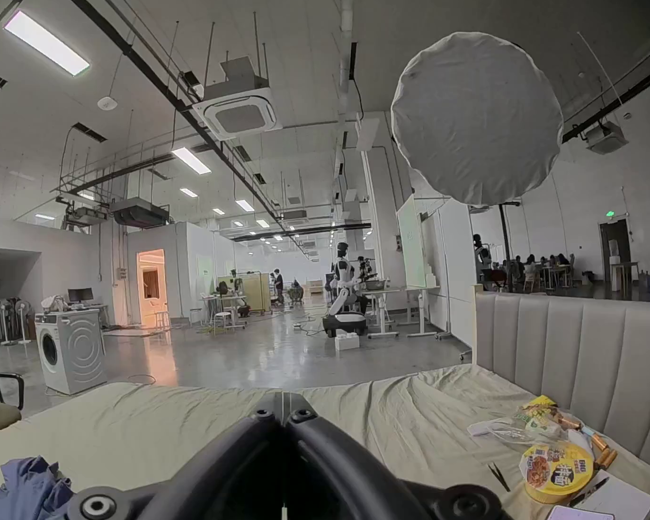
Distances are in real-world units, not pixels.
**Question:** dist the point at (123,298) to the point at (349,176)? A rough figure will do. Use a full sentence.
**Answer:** The point at (123,298) and the point at (349,176) sit about 24 ft from each other.

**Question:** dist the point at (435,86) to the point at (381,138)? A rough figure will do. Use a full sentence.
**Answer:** The point at (435,86) and the point at (381,138) sit about 19 ft from each other.

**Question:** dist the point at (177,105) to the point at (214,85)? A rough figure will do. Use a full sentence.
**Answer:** The point at (177,105) and the point at (214,85) sit about 2 ft from each other.

